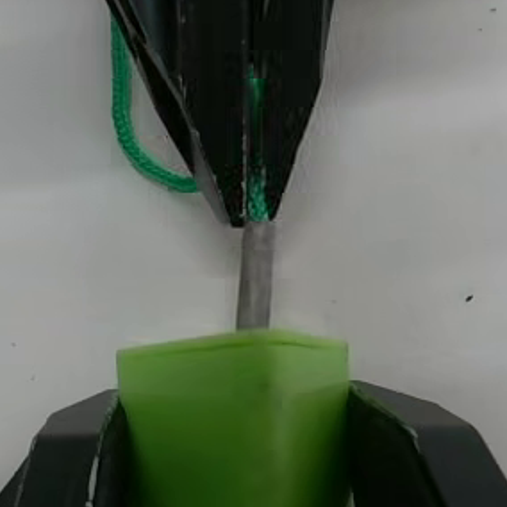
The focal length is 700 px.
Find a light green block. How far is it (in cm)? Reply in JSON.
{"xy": [236, 416], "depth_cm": 8.2}
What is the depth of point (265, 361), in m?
0.081
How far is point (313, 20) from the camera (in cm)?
8.4
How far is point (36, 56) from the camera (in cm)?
11.2
